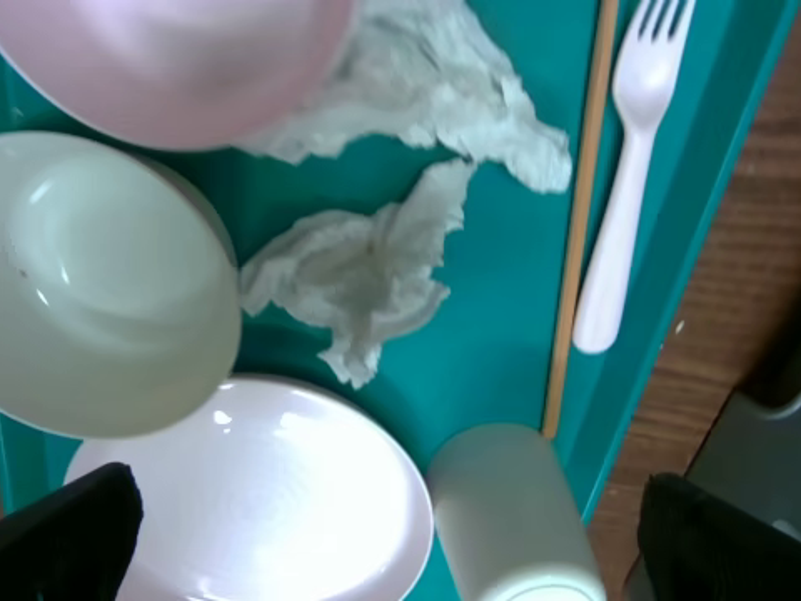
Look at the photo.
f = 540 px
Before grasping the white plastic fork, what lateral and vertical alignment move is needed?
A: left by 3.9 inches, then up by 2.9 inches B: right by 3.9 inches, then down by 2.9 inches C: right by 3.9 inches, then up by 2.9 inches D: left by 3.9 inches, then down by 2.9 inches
C
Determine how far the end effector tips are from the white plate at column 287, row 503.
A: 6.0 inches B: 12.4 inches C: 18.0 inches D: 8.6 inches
D
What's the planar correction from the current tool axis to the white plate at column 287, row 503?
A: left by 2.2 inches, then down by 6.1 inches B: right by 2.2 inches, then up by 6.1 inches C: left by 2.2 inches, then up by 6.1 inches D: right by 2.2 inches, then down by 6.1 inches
A
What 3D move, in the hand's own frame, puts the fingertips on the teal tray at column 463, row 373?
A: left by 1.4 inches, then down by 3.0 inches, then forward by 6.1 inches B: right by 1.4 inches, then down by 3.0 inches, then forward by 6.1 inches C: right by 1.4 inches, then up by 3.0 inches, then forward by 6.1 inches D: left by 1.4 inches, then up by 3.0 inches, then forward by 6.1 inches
B
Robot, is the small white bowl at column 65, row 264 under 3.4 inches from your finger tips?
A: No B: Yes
A
